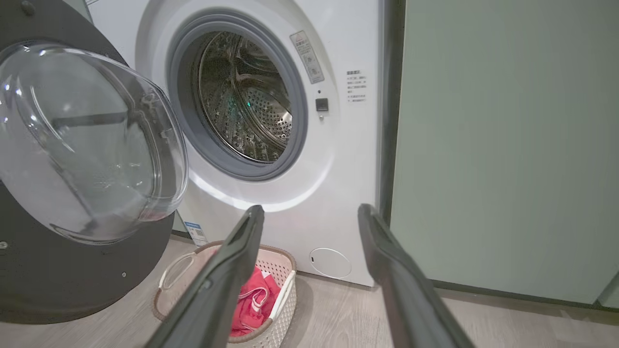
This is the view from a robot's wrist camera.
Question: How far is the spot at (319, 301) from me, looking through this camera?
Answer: 63.6cm.

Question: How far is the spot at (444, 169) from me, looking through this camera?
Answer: 41.3cm.

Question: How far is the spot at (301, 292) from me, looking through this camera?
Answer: 66.9cm.

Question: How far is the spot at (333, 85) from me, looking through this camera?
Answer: 40.2cm.

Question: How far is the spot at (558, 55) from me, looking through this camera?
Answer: 28.7cm.

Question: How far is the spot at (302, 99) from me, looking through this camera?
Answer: 43.6cm.

